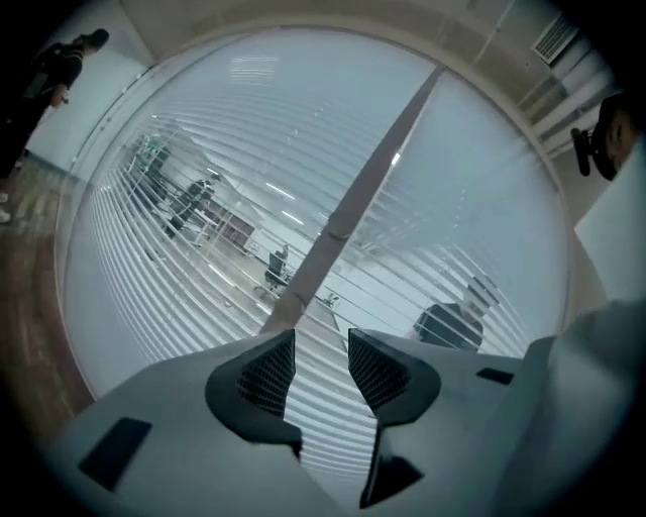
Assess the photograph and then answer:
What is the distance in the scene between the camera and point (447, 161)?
0.216 m

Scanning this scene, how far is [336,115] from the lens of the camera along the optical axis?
0.664 feet

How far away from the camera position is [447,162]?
216mm
